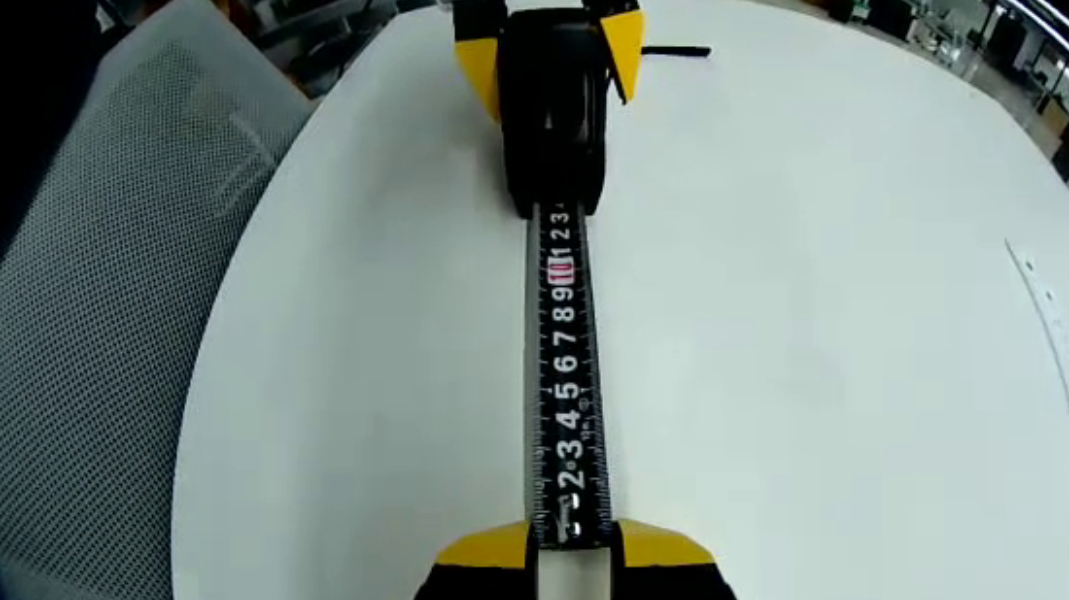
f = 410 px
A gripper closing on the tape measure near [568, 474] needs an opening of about 2.3 centimetres.
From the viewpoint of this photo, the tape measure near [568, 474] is 12.4 centimetres away.
